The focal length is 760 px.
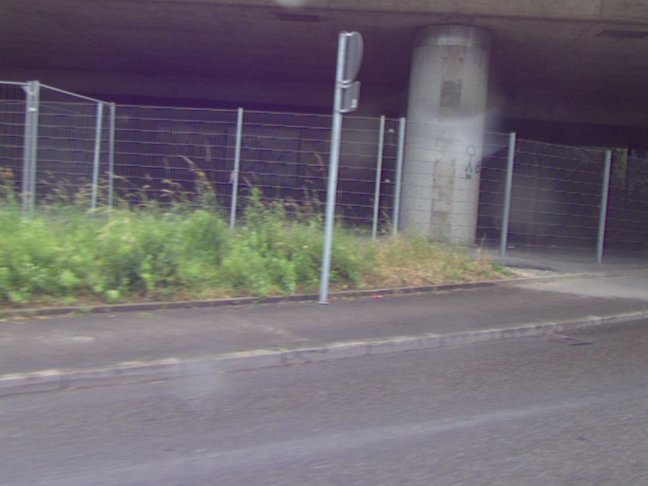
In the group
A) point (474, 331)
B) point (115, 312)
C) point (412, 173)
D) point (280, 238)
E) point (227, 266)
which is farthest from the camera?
point (412, 173)

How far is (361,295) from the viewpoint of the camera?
32.4 feet

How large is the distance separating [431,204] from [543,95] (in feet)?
51.5

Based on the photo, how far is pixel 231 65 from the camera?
2450 centimetres

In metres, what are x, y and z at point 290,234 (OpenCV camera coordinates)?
(-0.47, -0.12, 10.20)

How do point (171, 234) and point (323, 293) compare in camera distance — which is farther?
point (323, 293)

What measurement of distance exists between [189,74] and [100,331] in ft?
81.8

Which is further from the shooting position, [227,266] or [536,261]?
[536,261]

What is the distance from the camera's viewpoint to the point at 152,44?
21250 millimetres

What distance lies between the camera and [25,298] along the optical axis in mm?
7373

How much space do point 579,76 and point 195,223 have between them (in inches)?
610

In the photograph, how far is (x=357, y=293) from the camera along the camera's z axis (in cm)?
993

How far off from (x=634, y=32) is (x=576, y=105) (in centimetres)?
1396

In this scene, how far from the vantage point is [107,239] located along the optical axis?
846 cm

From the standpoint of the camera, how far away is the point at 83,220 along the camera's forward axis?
8808mm

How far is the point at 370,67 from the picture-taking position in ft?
74.9

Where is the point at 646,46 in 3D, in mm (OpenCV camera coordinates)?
(6852, -4095, 17296)

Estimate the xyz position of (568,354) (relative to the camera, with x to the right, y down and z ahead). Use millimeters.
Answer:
(2344, 1033, 7893)

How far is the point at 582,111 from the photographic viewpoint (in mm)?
29746

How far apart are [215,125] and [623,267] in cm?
2594

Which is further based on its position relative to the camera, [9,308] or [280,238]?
[280,238]

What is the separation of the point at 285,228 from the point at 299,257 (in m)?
0.61

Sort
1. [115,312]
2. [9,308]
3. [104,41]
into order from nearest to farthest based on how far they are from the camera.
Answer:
[9,308]
[115,312]
[104,41]
